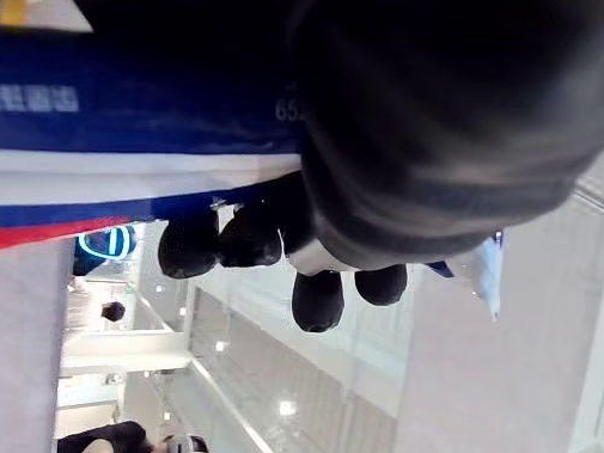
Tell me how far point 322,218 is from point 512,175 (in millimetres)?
39

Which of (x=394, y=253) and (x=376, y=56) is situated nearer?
(x=376, y=56)

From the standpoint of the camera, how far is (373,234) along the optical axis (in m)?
0.083

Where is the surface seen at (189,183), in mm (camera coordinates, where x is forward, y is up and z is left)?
(82, 9, 26)

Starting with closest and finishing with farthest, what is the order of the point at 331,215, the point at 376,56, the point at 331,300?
the point at 376,56 < the point at 331,215 < the point at 331,300

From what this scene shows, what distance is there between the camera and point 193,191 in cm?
8.5

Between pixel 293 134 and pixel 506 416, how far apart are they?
117.7 cm

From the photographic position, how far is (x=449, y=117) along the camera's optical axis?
5.3 centimetres

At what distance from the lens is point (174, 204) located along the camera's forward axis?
0.086m

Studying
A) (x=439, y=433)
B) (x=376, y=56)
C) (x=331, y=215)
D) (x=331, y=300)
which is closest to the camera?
(x=376, y=56)

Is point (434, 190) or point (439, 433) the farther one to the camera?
point (439, 433)

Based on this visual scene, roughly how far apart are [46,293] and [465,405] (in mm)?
991

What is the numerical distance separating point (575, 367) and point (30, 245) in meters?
1.365

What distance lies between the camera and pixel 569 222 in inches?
41.36

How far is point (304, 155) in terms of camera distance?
0.081 metres

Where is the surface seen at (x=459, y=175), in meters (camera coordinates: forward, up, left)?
(0.063, 0.009, -0.028)

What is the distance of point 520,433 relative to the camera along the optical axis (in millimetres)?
974

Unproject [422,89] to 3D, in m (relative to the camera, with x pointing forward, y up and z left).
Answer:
(0.052, 0.020, -0.017)

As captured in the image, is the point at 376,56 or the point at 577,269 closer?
the point at 376,56

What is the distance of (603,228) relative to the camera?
1130 mm

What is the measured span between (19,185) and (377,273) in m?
0.103

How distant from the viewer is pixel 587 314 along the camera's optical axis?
3.562ft

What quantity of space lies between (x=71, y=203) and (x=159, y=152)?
2.1 centimetres
